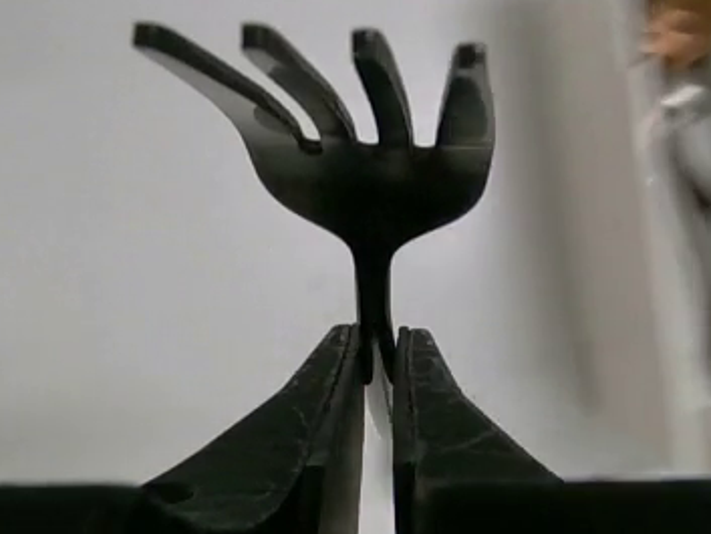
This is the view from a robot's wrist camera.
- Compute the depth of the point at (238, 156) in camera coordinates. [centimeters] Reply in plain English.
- I'd say 40.0 centimetres.
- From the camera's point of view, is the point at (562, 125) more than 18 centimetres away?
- Yep
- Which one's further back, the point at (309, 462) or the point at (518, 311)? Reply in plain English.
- Farther: the point at (518, 311)
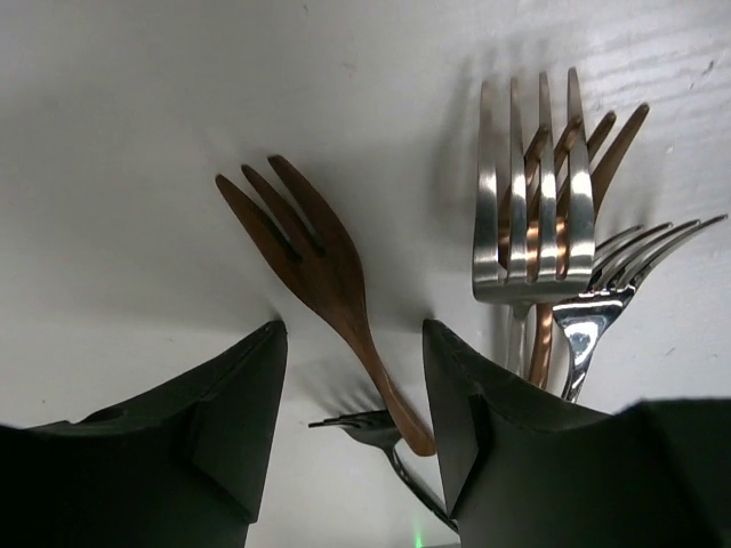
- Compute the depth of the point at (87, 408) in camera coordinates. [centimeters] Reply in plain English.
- I'd say 18.1 centimetres.
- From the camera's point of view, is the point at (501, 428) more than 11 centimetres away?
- Nope
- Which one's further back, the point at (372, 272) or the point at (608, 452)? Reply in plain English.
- Farther: the point at (372, 272)
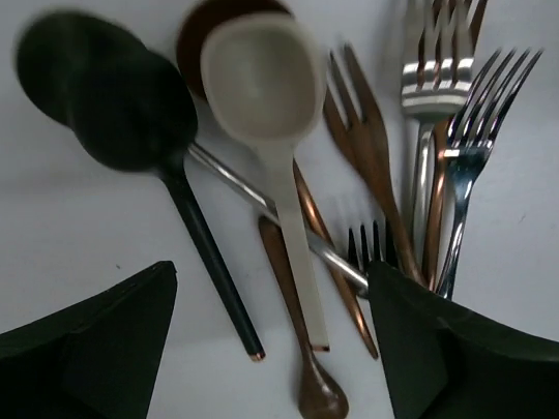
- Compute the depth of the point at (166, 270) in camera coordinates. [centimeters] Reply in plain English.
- I'd say 14.0 centimetres.
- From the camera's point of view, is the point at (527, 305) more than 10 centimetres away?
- Yep
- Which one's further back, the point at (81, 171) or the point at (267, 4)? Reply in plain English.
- Farther: the point at (81, 171)
